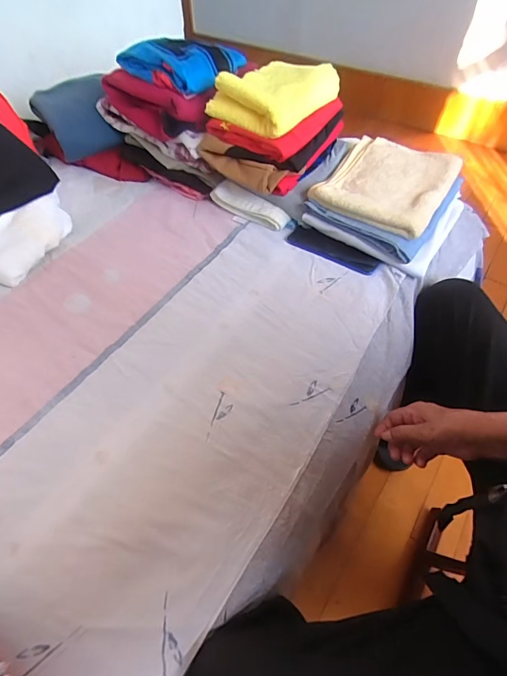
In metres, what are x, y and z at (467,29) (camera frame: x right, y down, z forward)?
(0.798, -1.149, 1.466)

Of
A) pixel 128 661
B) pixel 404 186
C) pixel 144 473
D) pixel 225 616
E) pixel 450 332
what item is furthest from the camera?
pixel 404 186

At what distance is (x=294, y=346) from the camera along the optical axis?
1.818 ft

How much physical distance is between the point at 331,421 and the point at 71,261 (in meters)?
0.510

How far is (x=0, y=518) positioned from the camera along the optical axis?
417 millimetres

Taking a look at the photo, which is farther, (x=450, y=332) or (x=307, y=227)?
(x=307, y=227)

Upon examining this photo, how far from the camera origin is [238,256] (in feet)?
2.197

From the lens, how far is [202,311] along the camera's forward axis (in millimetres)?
600

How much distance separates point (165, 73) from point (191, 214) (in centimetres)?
23.8

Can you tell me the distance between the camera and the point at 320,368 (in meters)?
0.541

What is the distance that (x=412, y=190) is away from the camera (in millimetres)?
682

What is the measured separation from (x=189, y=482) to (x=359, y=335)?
31.3 cm

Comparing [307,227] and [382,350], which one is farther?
[307,227]

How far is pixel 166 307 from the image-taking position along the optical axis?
60.7 centimetres

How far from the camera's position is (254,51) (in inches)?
88.54

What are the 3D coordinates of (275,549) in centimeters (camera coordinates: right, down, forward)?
(2.4, 23.6, 44.0)

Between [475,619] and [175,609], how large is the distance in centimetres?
29.0

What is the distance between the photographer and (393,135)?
1976 mm

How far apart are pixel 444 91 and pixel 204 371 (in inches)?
78.75

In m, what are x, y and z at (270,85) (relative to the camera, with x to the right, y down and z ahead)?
(0.030, -0.438, 0.682)

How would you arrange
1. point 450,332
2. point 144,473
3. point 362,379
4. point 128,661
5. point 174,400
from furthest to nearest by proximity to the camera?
point 450,332
point 362,379
point 174,400
point 144,473
point 128,661

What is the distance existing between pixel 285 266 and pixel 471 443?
37.1 centimetres

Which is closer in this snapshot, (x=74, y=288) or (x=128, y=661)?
(x=128, y=661)
